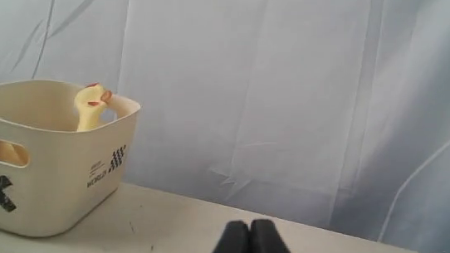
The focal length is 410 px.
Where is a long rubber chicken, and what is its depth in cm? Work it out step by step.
Location: (90, 101)
Edge pixels: (77, 108), (107, 106)
Apparent size = √((107 - 77)² + (108 - 106)²) = 30 px
Actual size ≈ 4.4 cm
Distance = focal length × actual size / apparent size = 410 × 4.4 / 30 = 60.1 cm
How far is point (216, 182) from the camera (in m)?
0.82
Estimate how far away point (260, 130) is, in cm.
79.0
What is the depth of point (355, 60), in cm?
74.5
